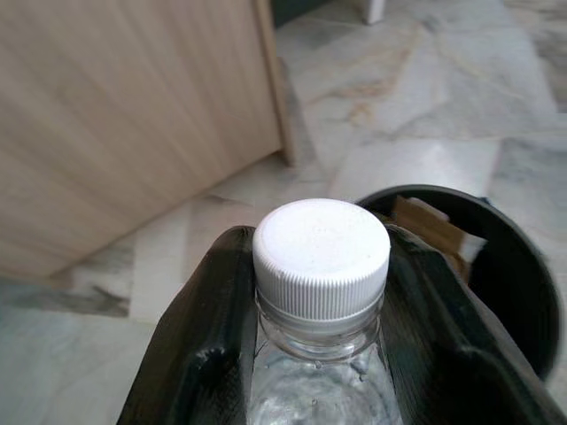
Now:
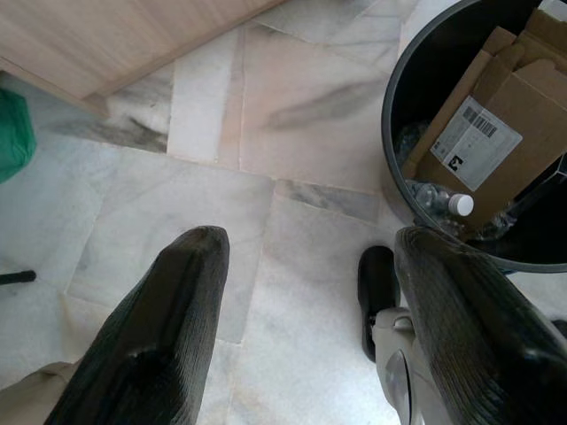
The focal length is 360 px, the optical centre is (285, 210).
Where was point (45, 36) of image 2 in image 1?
[18, 241]
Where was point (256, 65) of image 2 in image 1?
[210, 229]
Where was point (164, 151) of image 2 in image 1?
[126, 316]
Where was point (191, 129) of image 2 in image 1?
[152, 292]
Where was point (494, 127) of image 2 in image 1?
hidden
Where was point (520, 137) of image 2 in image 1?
hidden
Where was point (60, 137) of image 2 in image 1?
[22, 311]
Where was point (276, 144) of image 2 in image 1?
hidden
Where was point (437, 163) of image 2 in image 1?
hidden
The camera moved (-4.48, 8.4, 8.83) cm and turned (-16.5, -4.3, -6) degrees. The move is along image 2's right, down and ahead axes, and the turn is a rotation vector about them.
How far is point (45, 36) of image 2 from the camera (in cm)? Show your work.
Match in image 1: (18, 241)
Lens distortion: small
Without the rotation = (18, 241) rotated by (16.5, 4.3, 6) degrees = (55, 111)
Parallax in y = 111 − 36 = 75 px
Pixels from centre = 111 − 210 = -99 px
Depth = (focal length × move down − pixels from centre × move ahead) / parallax = (360 × 8.4 − (-99) × 8.83) / 75 = (3024 − (-874.17)) / 75 = 3898.17 / 75 = 52.0 cm
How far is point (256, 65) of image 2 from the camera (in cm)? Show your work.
Match in image 1: (210, 229)
Lens distortion: small
Without the rotation = (210, 229) rotated by (16.5, 4.3, 6) degrees = (240, 118)
Parallax in y = 118 − 65 = 53 px
Pixels from centre = 118 − 210 = -92 px
Depth = (focal length × move down − pixels from centre × move ahead) / parallax = (360 × 8.4 − (-92) × 8.83) / 53 = (3024 − (-812.36)) / 53 = 3836.36 / 53 = 72.4 cm
